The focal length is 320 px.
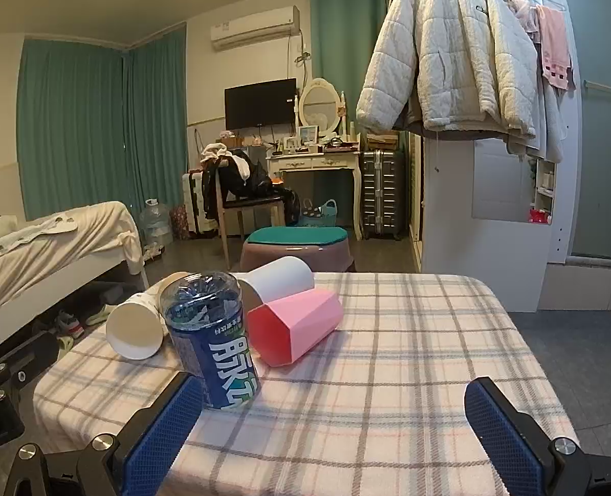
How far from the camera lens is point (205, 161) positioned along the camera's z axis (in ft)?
6.49

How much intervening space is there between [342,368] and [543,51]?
1361 mm

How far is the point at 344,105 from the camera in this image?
256.8cm

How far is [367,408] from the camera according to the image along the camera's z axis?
23.7 cm

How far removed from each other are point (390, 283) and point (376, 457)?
0.32 metres

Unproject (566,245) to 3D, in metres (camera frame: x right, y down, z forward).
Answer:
(1.211, -0.052, 1.104)

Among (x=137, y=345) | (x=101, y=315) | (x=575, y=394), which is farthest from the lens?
(x=101, y=315)

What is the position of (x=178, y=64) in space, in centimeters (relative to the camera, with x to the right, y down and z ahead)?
(-147.6, -212.9, 295.9)

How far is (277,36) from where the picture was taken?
2578 millimetres

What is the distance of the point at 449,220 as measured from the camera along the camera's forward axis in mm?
1197

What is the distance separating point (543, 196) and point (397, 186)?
1218 mm

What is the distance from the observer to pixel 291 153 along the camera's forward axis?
8.455 ft

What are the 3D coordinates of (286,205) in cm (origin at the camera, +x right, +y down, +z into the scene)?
(-12.1, -26.7, 195.9)

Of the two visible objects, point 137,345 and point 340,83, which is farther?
point 340,83

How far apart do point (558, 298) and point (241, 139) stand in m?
2.81

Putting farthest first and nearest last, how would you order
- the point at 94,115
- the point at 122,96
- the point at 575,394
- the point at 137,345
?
1. the point at 122,96
2. the point at 94,115
3. the point at 575,394
4. the point at 137,345

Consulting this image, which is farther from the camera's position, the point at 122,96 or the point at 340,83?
the point at 122,96

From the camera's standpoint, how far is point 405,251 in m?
2.21

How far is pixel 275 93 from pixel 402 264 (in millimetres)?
1961

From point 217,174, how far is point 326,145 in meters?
0.96

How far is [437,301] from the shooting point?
0.40 meters

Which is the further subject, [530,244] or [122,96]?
[122,96]

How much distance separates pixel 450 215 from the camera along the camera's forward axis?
3.907ft
